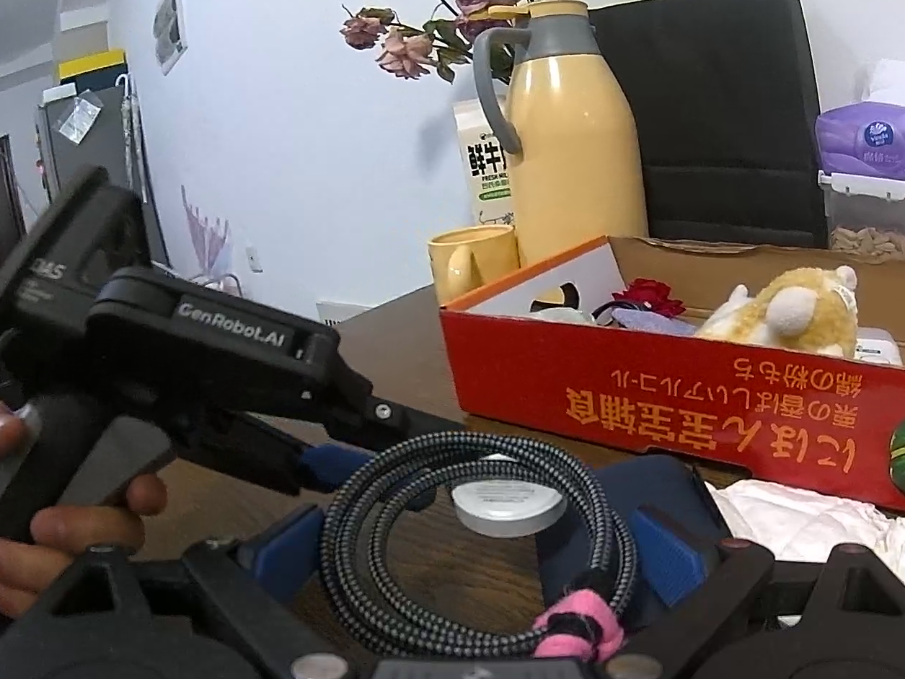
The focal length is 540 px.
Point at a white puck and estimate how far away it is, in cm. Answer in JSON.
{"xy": [506, 502], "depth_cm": 15.1}
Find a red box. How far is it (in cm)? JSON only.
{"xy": [693, 397], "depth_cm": 23.7}
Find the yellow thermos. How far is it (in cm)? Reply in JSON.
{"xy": [570, 151], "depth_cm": 46.1}
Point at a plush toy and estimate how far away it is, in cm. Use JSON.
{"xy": [787, 312], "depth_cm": 20.0}
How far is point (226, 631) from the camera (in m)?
0.066
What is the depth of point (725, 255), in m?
0.408
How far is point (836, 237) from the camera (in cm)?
41.9
